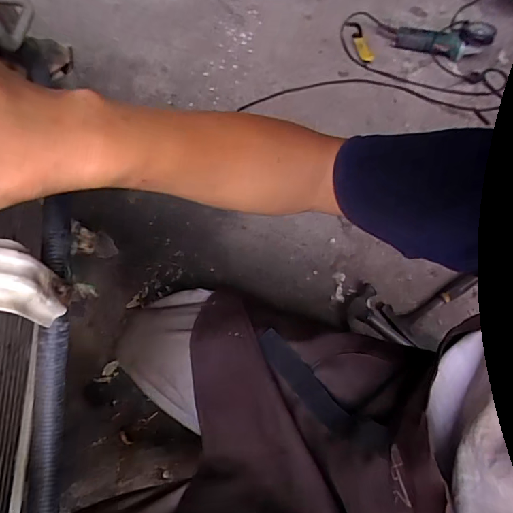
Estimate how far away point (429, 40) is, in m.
1.226
